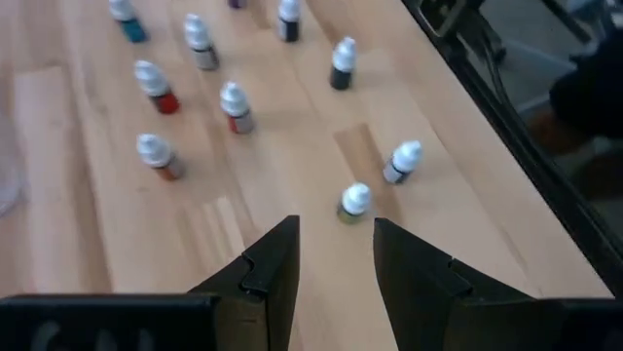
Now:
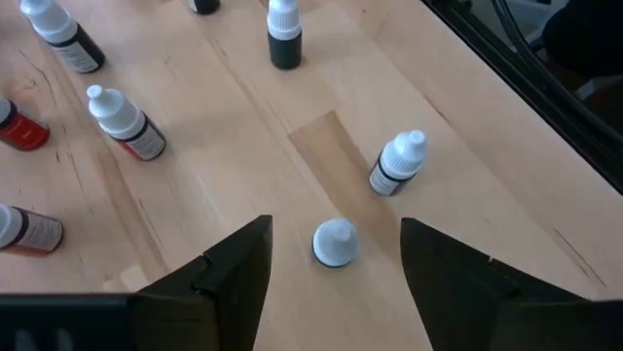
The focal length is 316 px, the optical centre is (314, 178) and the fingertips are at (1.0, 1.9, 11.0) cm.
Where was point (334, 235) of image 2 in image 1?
[357, 192]
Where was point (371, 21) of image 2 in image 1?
[402, 66]
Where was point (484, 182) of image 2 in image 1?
[459, 185]
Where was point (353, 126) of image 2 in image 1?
[378, 135]
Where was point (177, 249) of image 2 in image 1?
[253, 193]
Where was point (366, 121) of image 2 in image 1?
[387, 133]
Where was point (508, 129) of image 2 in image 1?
[482, 151]
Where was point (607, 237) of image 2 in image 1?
[535, 234]
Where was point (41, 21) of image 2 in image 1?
[196, 36]
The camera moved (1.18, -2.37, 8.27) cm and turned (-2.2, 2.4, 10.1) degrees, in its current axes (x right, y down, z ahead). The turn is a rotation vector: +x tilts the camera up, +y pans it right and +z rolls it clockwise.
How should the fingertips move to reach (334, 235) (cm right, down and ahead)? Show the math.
In image 1: (357, 192)
Lens distortion: small
Without the rotation = (357, 192) rotated by (2.2, -2.4, -10.1) degrees = (344, 173)
Parallax in y = 173 − 235 = -62 px
Pixels from centre = 173 − 178 = -5 px
Depth = (focal length × move down − pixels from centre × move ahead) ÷ parallax = (316 × (-2.37) − (-5) × 8.27) ÷ (-62) = (-748.92 − (-41.35)) ÷ (-62) = -707.57 ÷ (-62) = 11.4 cm
Right of the camera = (x − centre x) × depth ÷ focal length = (334 − 314) × 11.4 ÷ 316 = 0.7 cm
Down from the camera = (y − centre y) × depth ÷ focal length = (235 − 178) × 11.4 ÷ 316 = 2.1 cm
From the fingertips = (right, down, depth) − fingertips = (0.7, 2.1, 11.4) − (1.0, 1.9, 11.0) = (-0.3, 0.2, 0.4) cm
Between the fingers? yes
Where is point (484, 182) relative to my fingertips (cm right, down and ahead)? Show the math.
In image 1: (459, 185)
Lens distortion: small
Without the rotation = (459, 185) rotated by (2.2, -2.4, -10.1) degrees = (441, 149)
Parallax in x = 441 − 484 = -43 px
Pixels from centre = 441 − 314 = 127 px
Depth = (focal length × move right − pixels from centre × move ahead) ÷ parallax = (316 × 1.18 − 127 × 8.27) ÷ (-43) = (372.88 − 1050.29) ÷ (-43) = -677.41 ÷ (-43) = 15.8 cm
Right of the camera = (x − centre x) × depth ÷ focal length = (484 − 314) × 15.8 ÷ 316 = 8.5 cm
Down from the camera = (y − centre y) × depth ÷ focal length = (182 − 178) × 15.8 ÷ 316 = 0.2 cm
From the fingertips = (right, down, depth) − fingertips = (8.5, 0.2, 15.8) − (1.0, 1.9, 11.0) = (7.5, -1.7, 4.8) cm
Between the fingers? no
